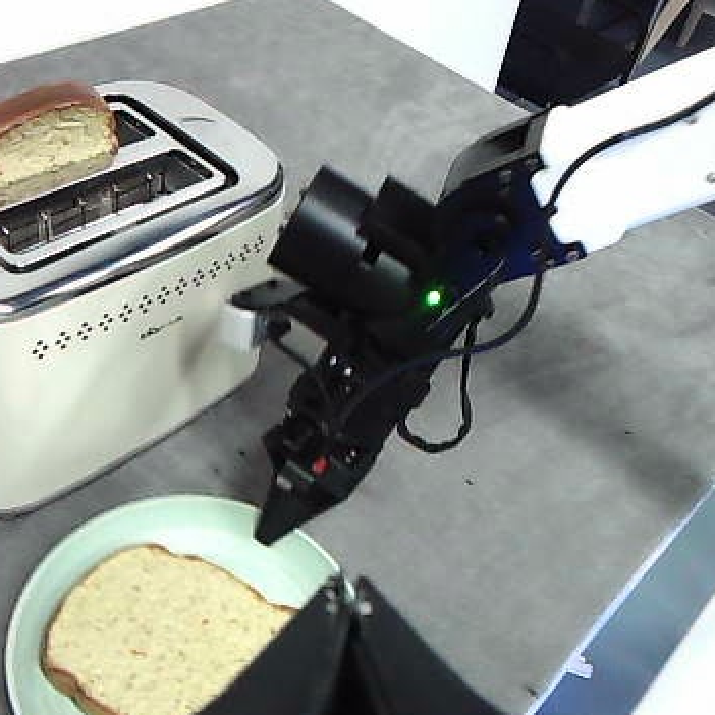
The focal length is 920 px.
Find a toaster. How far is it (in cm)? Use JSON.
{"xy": [39, 337], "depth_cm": 47.1}
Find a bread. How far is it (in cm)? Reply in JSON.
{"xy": [157, 628], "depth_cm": 52.7}
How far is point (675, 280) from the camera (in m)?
0.882
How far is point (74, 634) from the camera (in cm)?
51.5
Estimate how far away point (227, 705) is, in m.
0.092
